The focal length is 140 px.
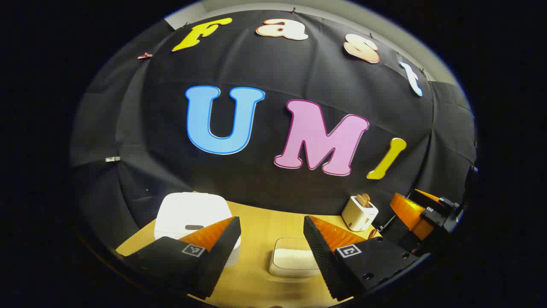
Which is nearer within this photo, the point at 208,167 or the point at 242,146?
the point at 242,146

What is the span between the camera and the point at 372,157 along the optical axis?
505 mm

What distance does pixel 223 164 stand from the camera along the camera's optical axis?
0.574 metres

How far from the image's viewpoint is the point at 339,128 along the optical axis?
46.9cm

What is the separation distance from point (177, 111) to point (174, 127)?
0.086 m

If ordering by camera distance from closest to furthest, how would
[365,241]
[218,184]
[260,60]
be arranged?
[365,241] < [260,60] < [218,184]

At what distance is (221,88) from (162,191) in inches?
29.10

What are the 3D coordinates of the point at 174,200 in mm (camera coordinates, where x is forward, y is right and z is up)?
(375, -351, -177)

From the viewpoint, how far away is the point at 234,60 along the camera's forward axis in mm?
389

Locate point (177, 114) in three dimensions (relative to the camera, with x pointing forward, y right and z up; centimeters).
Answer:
(46.9, -41.7, 21.3)

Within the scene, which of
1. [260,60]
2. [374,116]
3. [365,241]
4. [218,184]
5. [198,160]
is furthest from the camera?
[218,184]

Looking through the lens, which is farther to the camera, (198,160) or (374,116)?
(198,160)

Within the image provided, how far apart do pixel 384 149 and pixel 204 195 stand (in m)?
0.805

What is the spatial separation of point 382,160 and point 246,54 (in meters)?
0.790

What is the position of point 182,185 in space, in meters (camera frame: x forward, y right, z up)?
(0.662, -0.532, -0.185)

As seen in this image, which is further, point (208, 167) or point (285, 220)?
point (285, 220)

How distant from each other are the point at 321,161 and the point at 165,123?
2.415 ft

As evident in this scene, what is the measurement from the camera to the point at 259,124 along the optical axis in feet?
1.608

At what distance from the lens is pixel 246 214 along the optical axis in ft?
2.105

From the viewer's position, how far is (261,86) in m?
0.430

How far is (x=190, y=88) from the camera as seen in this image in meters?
0.425

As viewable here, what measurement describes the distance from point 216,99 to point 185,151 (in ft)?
1.006

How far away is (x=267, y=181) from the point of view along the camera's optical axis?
60.7cm
